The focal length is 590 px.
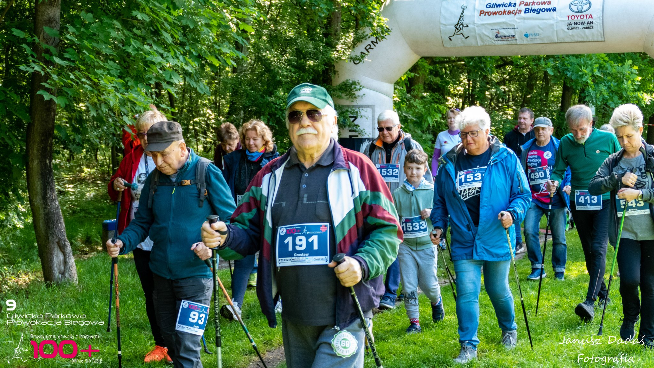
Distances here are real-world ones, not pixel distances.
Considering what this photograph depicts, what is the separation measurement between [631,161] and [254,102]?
6693mm

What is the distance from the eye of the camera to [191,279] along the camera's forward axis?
4207 mm

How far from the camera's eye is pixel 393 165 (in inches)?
261

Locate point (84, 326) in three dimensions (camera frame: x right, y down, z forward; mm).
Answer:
(-2537, 1496, 6125)

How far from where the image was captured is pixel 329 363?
9.59 ft

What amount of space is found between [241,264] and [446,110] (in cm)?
903

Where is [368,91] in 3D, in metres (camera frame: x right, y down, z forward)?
(0.74, -1.66, 10.49)

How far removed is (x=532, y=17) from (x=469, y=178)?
5537mm

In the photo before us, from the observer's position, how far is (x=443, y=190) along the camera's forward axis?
5.02m

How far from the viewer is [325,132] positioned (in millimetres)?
3064

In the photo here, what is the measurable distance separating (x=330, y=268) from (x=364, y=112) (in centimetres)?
779

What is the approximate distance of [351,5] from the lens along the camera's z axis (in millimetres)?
10469

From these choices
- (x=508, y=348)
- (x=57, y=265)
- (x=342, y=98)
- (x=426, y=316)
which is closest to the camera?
(x=508, y=348)

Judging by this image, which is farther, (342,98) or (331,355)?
(342,98)

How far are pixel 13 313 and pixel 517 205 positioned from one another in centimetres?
545

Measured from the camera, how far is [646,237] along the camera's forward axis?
15.6 feet

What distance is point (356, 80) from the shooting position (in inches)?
413

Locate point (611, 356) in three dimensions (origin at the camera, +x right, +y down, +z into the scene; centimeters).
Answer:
(230, 140, 474)

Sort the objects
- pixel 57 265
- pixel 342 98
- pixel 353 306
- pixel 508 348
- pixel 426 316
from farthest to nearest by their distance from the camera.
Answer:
pixel 342 98
pixel 57 265
pixel 426 316
pixel 508 348
pixel 353 306

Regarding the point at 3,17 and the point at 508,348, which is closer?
the point at 508,348

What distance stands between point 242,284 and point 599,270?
149 inches

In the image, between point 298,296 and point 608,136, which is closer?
point 298,296

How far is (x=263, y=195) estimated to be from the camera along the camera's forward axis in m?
3.17
